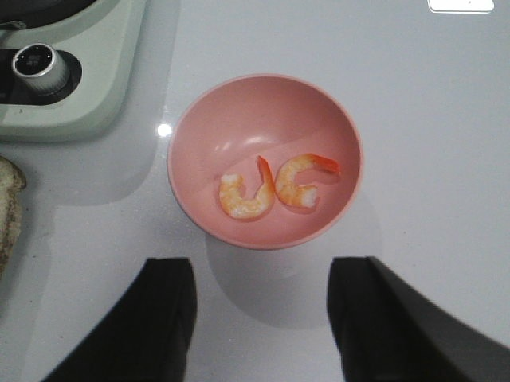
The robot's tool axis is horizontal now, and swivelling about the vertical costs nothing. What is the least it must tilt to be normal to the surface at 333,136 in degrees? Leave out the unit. 28
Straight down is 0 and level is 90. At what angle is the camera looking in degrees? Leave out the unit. 22
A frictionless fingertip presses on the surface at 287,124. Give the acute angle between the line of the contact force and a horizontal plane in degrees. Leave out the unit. 33
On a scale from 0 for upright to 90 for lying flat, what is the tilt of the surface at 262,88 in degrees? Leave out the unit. 21
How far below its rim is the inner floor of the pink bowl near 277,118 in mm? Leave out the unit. 51
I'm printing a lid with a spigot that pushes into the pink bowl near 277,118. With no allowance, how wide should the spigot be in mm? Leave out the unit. 129
